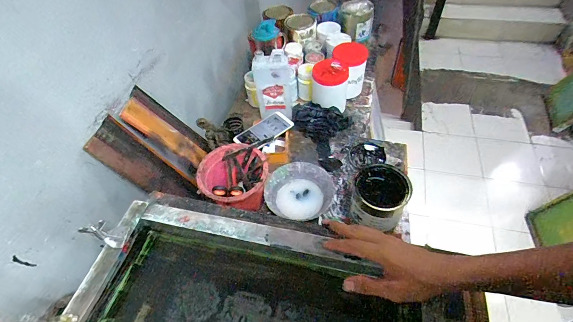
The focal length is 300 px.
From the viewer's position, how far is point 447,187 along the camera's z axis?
1.516 metres

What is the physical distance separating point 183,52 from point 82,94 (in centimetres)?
40.8

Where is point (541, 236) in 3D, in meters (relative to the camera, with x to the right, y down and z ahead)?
(1.090, 0.323, 1.279)

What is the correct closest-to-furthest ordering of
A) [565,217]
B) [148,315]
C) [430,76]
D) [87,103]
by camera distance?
[148,315]
[87,103]
[565,217]
[430,76]

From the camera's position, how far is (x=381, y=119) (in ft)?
5.932

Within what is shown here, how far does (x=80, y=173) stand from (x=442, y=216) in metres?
1.491

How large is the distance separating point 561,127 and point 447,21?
3.112 ft

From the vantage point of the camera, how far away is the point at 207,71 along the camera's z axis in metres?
1.054

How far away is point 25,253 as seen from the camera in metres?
0.488

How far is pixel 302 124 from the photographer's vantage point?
865mm

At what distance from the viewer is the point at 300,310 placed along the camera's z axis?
17.63 inches

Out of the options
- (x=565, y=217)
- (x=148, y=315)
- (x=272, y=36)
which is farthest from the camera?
(x=565, y=217)

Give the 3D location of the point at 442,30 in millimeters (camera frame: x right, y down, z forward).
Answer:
(1089, -915, 2091)

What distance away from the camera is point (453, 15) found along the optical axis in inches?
78.89

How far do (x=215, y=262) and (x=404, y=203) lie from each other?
35.4 cm

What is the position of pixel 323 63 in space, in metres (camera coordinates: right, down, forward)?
(0.103, -0.272, 0.835)

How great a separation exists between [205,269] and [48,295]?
11.77 inches

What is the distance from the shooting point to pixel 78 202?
0.569 metres

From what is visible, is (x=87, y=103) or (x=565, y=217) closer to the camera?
(x=87, y=103)

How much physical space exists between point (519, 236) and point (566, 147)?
0.636 m

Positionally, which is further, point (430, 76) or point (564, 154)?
point (430, 76)

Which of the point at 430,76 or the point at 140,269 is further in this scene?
the point at 430,76

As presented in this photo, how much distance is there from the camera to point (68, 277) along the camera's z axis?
56.1 cm
